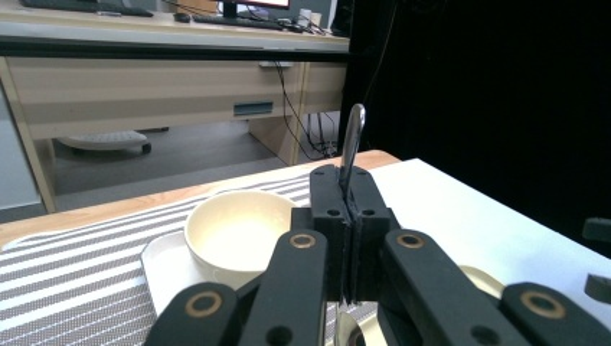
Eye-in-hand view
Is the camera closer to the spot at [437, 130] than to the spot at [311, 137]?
Yes
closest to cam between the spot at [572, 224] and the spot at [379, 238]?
spot at [379, 238]
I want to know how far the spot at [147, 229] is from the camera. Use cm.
37.0
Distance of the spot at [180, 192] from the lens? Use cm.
48.6
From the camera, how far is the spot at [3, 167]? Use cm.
108.9
